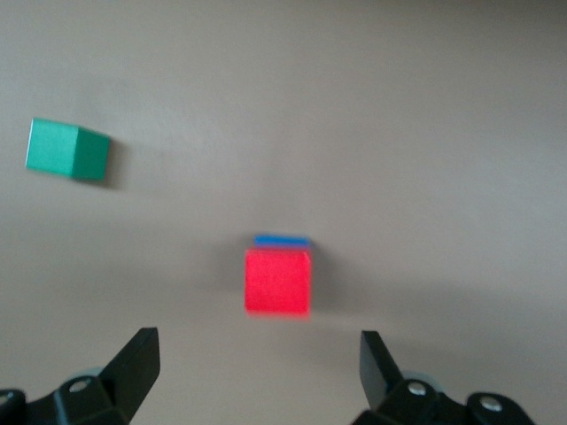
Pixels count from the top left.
Compute the norm of the vector from the point at (429,13) to the point at (450,108). Answer in inches.
Answer: 3.8 inches.
Depth estimate for the point at (382,371), please. Answer in inches.
Answer: 4.5 inches.
Give the pixel coordinates of the blue block.
Answer: (283,240)
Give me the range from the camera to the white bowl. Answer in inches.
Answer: This image doesn't seem to have a white bowl in it.
